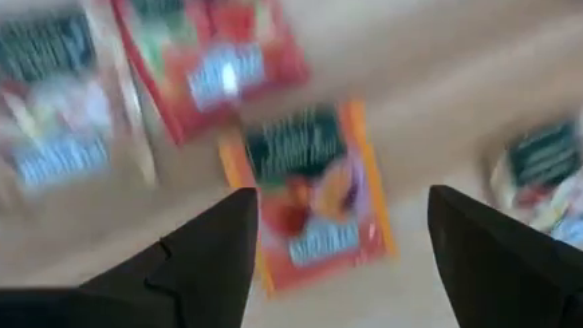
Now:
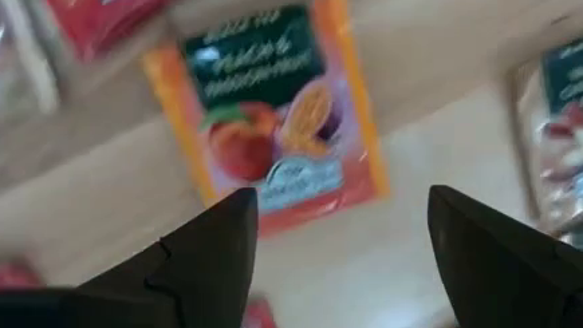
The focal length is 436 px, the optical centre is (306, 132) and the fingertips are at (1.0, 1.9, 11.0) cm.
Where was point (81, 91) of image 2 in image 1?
[171, 170]
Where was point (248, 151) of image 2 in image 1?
[289, 214]
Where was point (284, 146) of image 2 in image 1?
[316, 211]
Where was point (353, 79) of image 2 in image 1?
[367, 162]
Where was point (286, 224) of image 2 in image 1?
[316, 276]
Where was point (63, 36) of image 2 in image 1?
[164, 129]
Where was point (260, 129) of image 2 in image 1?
[298, 197]
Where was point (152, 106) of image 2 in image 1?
[220, 179]
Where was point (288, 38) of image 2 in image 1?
[320, 129]
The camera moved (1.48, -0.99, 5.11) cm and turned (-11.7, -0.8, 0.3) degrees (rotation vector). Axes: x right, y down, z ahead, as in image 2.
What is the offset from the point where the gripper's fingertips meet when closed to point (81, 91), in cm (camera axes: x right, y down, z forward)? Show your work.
In image 1: (171, 170)
Lens distortion: small
Corrected for the turn = (171, 170) rotated by (11.7, 0.8, -0.3) degrees = (177, 81)
Disparity in x = 177 − 81 = 96 px
Pixels from centre = 177 − 306 = -129 px
Depth = (focal length × move right − pixels from centre × move ahead) ÷ disparity = (436 × 1.48 − (-129) × 5.11) ÷ 96 = (645.28 − (-659.19)) ÷ 96 = 1304.47 ÷ 96 = 13.6 cm
Right of the camera = (x − centre x) × depth ÷ focal length = (81 − 306) × 13.6 ÷ 436 = -7.0 cm
Down from the camera = (y − centre y) × depth ÷ focal length = (91 − 132) × 13.6 ÷ 436 = -1.3 cm
From the fingertips = (right, down, depth) − fingertips = (-7.0, -1.3, 13.6) − (1.0, 1.9, 11.0) = (-8.0, -3.2, 2.6) cm
Between the fingers? no
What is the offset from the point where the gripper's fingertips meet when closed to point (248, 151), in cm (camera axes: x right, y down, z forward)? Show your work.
In image 1: (289, 214)
Lens distortion: small
Corrected for the turn = (289, 214) rotated by (11.7, 0.8, -0.3) degrees = (296, 124)
Disparity in x = 296 − 248 = 48 px
Pixels from centre = 296 − 306 = -10 px
Depth = (focal length × move right − pixels from centre × move ahead) ÷ disparity = (436 × 1.48 − (-10) × 5.11) ÷ 48 = (645.28 − (-51.1)) ÷ 48 = 696.38 ÷ 48 = 14.5 cm
Right of the camera = (x − centre x) × depth ÷ focal length = (248 − 306) × 14.5 ÷ 436 = -1.9 cm
Down from the camera = (y − centre y) × depth ÷ focal length = (151 − 132) × 14.5 ÷ 436 = 0.6 cm
From the fingertips = (right, down, depth) − fingertips = (-1.9, 0.6, 14.5) − (1.0, 1.9, 11.0) = (-2.9, -1.3, 3.5) cm
Between the fingers? no
